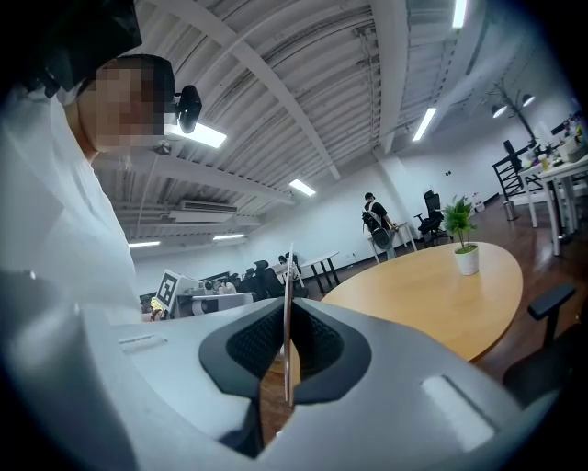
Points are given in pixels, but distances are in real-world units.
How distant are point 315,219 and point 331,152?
2.18 m

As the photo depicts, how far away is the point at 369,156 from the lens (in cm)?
368.1

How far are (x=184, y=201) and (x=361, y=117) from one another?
13.247 ft

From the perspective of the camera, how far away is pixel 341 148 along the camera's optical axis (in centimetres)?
313.1

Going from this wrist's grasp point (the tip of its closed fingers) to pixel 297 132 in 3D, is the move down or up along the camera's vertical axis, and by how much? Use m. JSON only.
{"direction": "up", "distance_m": 1.863}

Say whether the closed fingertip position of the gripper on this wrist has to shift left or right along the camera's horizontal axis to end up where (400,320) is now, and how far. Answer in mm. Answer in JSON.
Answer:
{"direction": "right", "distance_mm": 375}

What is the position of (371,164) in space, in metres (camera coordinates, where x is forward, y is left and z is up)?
(3.685, -2.443, 2.092)

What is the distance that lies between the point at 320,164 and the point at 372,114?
69.63 inches

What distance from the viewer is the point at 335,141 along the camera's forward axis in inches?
109.66

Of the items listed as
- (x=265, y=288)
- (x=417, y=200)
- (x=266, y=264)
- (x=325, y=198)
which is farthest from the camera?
(x=325, y=198)

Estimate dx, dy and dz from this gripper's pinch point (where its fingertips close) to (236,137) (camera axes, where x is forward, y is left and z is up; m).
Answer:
(1.734, 0.865, 1.533)

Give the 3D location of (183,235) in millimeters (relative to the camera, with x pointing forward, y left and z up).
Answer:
(4267, 3946, -107)

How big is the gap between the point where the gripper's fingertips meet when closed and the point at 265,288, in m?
2.17

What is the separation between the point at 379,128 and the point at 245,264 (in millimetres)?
6964

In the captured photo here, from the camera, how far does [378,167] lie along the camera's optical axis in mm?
3615

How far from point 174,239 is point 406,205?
7.35 metres

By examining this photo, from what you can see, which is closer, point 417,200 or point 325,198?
point 417,200

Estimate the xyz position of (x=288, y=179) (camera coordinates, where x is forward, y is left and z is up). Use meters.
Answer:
(3.782, 0.122, 1.480)

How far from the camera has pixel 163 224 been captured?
8.365 feet

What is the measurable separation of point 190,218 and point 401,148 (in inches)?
242.18

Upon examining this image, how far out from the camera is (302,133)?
2.28 meters

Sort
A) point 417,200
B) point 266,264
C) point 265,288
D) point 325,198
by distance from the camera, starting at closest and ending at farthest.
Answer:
point 265,288 < point 266,264 < point 417,200 < point 325,198

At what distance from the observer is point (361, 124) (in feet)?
7.89

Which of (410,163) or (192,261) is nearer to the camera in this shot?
(410,163)

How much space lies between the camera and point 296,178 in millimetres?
2684

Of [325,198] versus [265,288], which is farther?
[325,198]

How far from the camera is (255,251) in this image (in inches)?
233.15
